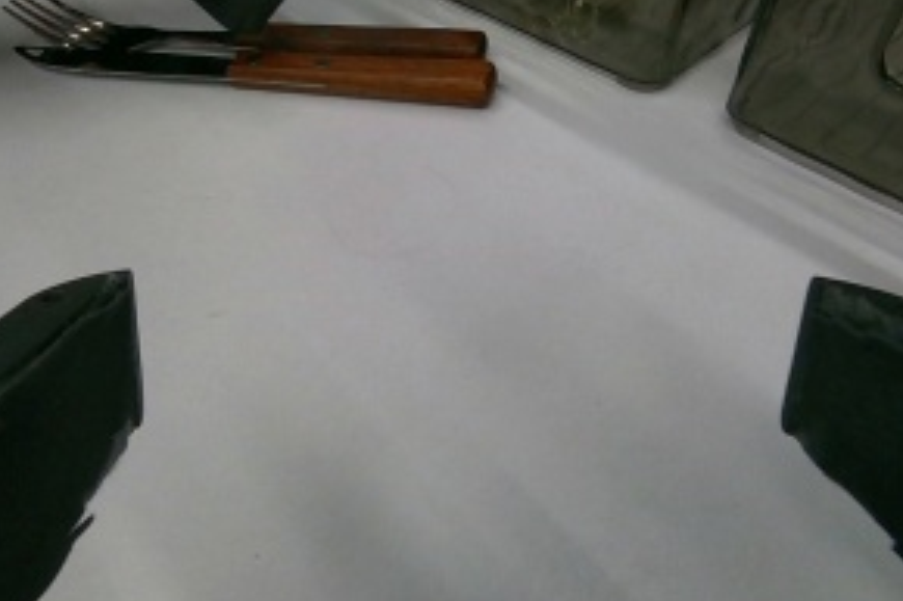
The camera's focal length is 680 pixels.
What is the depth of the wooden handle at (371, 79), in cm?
24.9
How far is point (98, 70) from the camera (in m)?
0.268
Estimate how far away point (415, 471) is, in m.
0.147
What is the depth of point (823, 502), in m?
0.132
